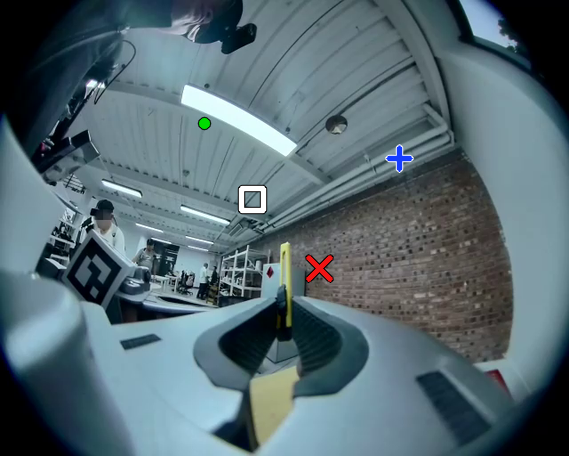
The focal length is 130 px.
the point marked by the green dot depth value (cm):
121
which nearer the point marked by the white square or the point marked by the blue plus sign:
point marked by the blue plus sign
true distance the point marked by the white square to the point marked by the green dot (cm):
173
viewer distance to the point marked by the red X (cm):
202
